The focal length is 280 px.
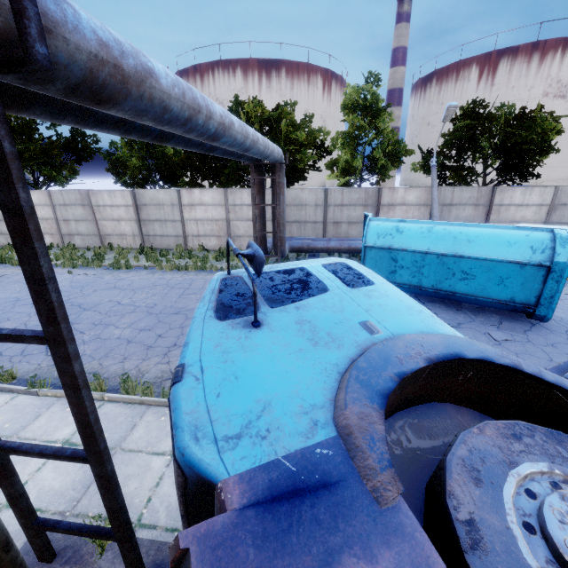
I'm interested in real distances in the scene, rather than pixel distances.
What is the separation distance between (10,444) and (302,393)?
8.39 ft

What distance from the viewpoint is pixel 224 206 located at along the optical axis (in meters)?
16.9

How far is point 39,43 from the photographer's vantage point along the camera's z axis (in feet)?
4.22

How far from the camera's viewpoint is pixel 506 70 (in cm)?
6391

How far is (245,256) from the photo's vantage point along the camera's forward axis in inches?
101

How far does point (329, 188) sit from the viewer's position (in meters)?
15.7

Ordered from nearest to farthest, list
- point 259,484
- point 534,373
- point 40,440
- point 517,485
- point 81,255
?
1. point 259,484
2. point 517,485
3. point 534,373
4. point 40,440
5. point 81,255

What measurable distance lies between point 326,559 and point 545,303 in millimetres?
10021

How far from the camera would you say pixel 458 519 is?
4.22 ft

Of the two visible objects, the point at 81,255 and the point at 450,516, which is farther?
the point at 81,255

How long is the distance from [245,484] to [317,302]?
5.29ft

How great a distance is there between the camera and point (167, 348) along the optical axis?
7664 mm

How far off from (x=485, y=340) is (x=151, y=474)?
8481 millimetres

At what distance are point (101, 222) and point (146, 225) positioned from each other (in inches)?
118

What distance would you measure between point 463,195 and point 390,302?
52.0ft

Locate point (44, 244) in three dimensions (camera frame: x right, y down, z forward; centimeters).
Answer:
(-142, -23, 168)

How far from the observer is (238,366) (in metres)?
1.89

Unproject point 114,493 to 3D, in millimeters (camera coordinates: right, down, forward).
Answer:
(-1408, 1739, 2354)

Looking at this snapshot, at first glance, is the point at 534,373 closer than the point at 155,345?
Yes

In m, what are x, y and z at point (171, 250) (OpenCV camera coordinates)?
(-7.18, -2.13, 18.16)

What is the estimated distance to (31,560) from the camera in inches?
115

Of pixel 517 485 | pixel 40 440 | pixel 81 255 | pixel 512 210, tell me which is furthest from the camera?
pixel 81 255

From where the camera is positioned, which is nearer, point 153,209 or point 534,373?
point 534,373
